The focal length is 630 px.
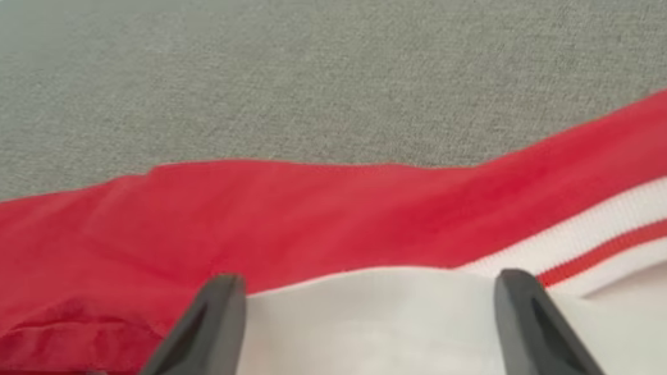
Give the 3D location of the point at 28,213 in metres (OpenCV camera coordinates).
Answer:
(-0.093, 0.008, 0.201)

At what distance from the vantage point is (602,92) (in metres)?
0.19

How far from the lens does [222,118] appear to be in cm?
24.8

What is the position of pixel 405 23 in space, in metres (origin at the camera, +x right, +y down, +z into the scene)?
(0.029, -0.066, 0.257)

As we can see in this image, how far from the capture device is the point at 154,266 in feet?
0.58

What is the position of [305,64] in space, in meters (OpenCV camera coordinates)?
(-0.011, -0.049, 0.258)

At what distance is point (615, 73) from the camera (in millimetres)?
196

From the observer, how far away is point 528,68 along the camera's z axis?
0.21 metres

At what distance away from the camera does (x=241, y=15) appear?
1.008 feet

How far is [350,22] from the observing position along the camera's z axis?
272mm

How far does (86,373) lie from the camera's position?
166mm

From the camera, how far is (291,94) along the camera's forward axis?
0.803 ft

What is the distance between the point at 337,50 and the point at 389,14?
30mm
